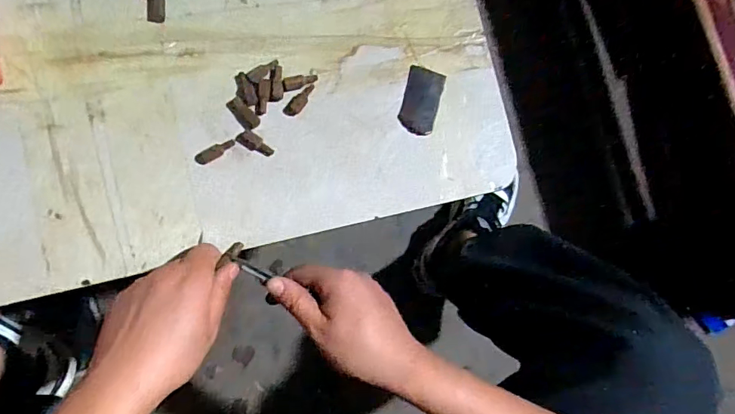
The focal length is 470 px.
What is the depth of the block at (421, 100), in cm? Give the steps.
Endpoints: (429, 69), (412, 133)
Physical size ≈ 6.0 cm
Size in pixels = sqrt((429 - 412)^2 + (133 - 69)^2) = 66 px
Depth = focal length * physical size / size in pixels = 470 * 6.0 / 66 = 42.7 cm
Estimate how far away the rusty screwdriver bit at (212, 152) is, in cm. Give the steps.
Endpoints: (195, 162), (235, 141)
Physical size ≈ 3.8 cm
Size in pixels = sqrt((235 - 195)^2 + (162 - 141)^2) = 45 px
Depth = focal length * physical size / size in pixels = 470 * 3.8 / 45 = 39.7 cm
